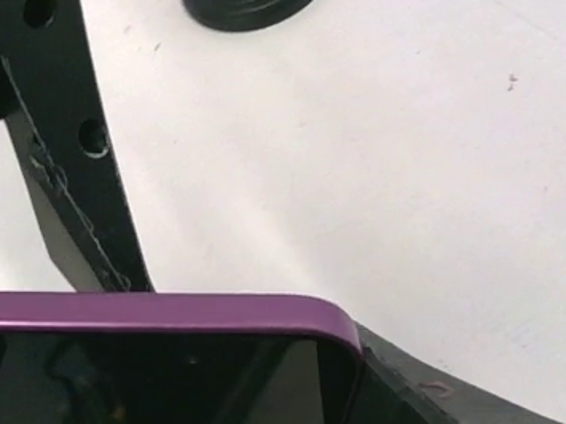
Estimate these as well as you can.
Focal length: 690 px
the spot at (153,42) distance to camera ... 502 millimetres.
the spot at (504,177) camera depth ... 400 millimetres.
farther item, the spot at (192,400) vs the spot at (268,149) ... The spot at (268,149).
spatial distance the spot at (192,400) to the spot at (467,104) ... 352 millimetres.
